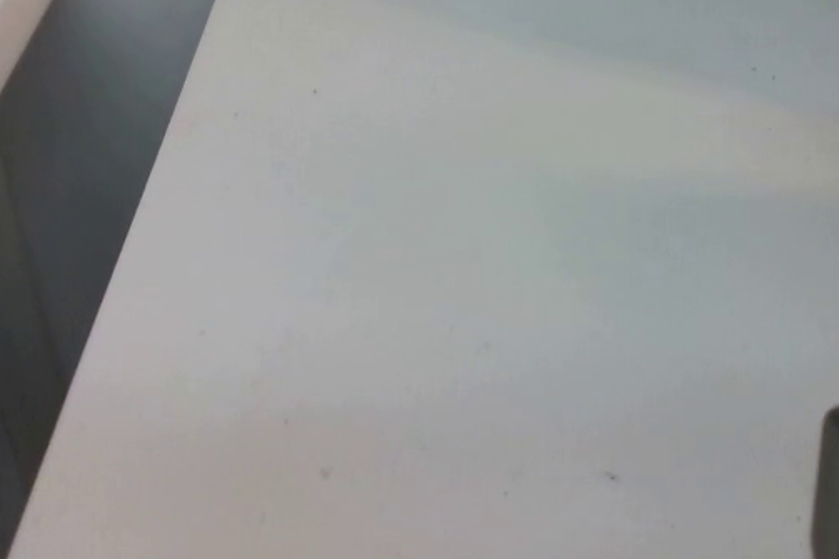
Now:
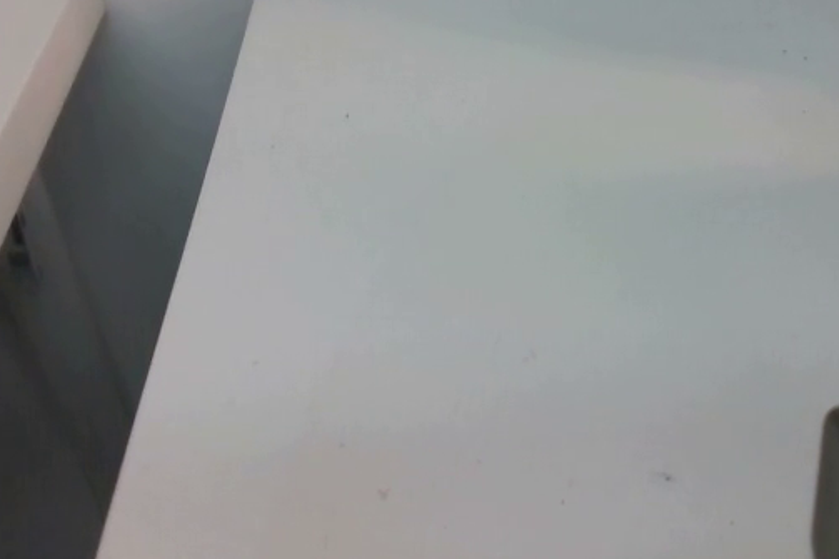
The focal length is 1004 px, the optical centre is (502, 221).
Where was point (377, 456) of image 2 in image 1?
[322, 436]
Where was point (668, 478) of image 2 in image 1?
[612, 479]
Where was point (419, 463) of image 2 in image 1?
[364, 446]
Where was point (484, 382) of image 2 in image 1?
[436, 371]
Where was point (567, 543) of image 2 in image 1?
[508, 537]
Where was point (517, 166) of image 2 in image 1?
[484, 158]
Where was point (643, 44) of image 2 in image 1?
[617, 49]
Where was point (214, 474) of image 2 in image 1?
[152, 443]
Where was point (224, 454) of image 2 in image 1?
[164, 423]
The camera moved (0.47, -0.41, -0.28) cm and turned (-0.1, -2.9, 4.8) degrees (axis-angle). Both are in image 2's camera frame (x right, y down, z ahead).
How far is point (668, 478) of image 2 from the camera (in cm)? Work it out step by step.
In image 1: (612, 479)
Lens distortion: small
Without the rotation = (612, 479) rotated by (0.1, 2.9, -4.8) degrees = (685, 467)
Parallax in x = 685 - 668 = 17 px
Pixels from centre = 685 - 502 = 183 px
Depth = (focal length · move right - pixels from centre · move ahead) / parallax = (1004 · 0.47 - 183 · (-0.28)) / 17 = (471.88 - (-51.24)) / 17 = 523.12 / 17 = 30.8 cm
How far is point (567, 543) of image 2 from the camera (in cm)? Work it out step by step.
In image 1: (508, 537)
Lens distortion: small
Without the rotation = (508, 537) rotated by (0.1, 2.9, -4.8) degrees = (585, 532)
Parallax in x = 585 - 567 = 18 px
Pixels from centre = 585 - 502 = 83 px
Depth = (focal length · move right - pixels from centre · move ahead) / parallax = (1004 · 0.47 - 83 · (-0.28)) / 18 = (471.88 - (-23.24)) / 18 = 495.12 / 18 = 27.5 cm
